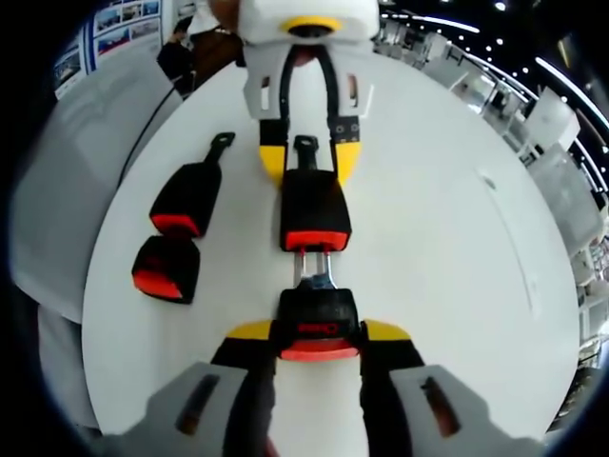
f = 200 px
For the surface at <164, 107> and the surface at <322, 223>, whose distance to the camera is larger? the surface at <164, 107>
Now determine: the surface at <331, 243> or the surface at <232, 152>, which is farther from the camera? the surface at <232, 152>
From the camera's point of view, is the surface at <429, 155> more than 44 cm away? no
